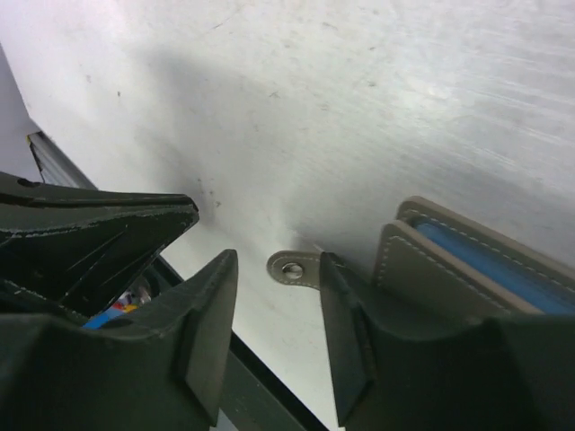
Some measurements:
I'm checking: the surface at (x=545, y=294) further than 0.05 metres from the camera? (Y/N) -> Y
